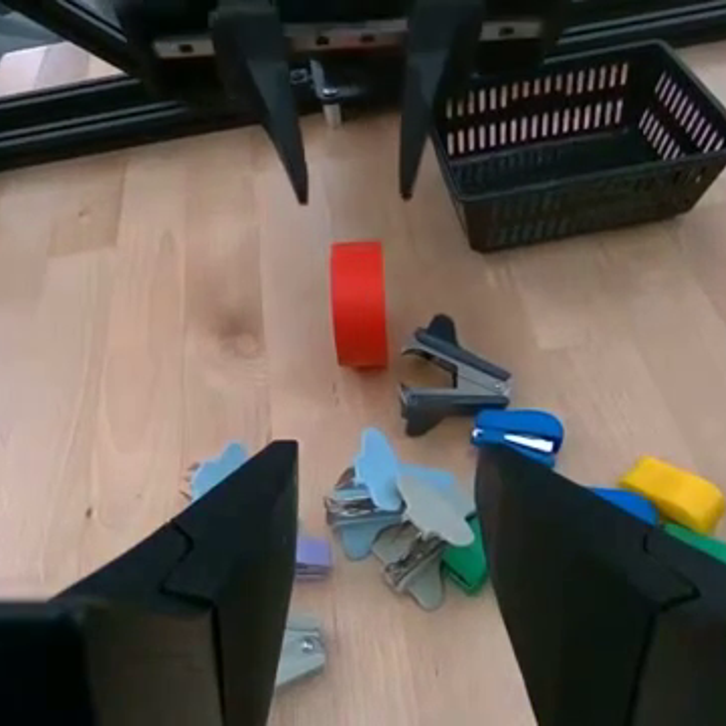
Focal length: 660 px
Would the black basket at (585,144) be on the left or right hand side of a person looking over the camera's shoulder? right
If the camera panned left, would the blue stapler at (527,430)'s distance from the centre of the view grow? yes
Judged from the camera's view, is the sentence 'the blue stapler is not on the gripper's left' true or false? true
